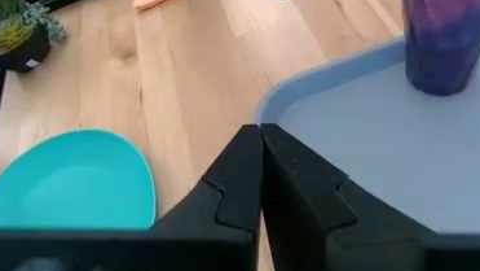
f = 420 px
- The gripper needs to line up with the cup; what side-to-side move does that take, in centimetres? No need to be exact. Use a full sentence.
- The arm's lateral step to align the jaws with the cup is 18 cm right.
- what's the forward distance to the cup from the fingertips along the gripper's pointing direction
Give it in centimetres. No need to be exact. Use a full sentence.
- Projected onto the approach axis, the distance from the fingertips to the cup comes to 23 cm.
